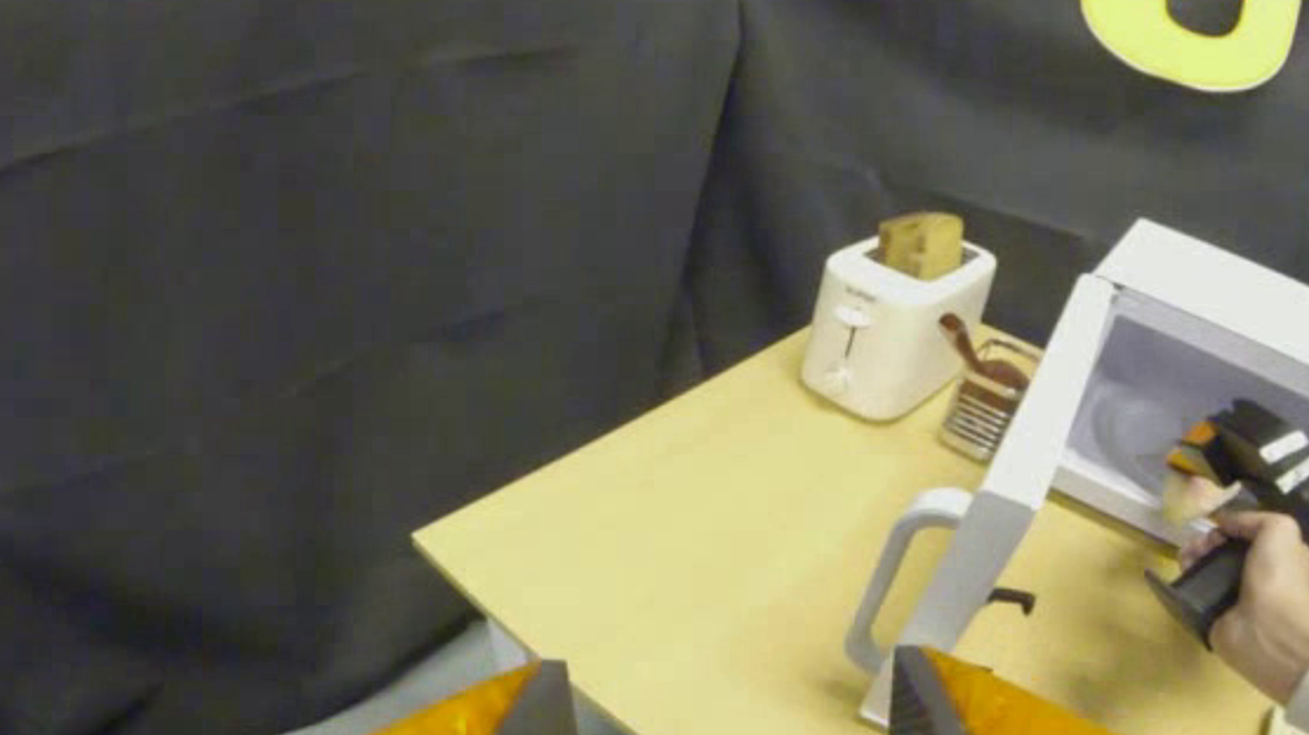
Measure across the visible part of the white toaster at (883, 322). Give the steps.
Physical size ≈ 15.2 cm
Endpoints: (815, 304), (949, 340)
Size in pixels = √((949 - 815)² + (340 - 304)²) = 139 px
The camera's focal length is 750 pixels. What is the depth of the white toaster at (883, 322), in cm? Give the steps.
Depth = focal length × physical size / size in pixels = 750 × 15.2 / 139 = 82.0 cm
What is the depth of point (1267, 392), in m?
0.568
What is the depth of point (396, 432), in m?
0.932
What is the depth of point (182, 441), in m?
0.687
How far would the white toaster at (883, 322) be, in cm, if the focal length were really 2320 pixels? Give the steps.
Depth = focal length × physical size / size in pixels = 2320 × 15.2 / 139 = 253.7 cm
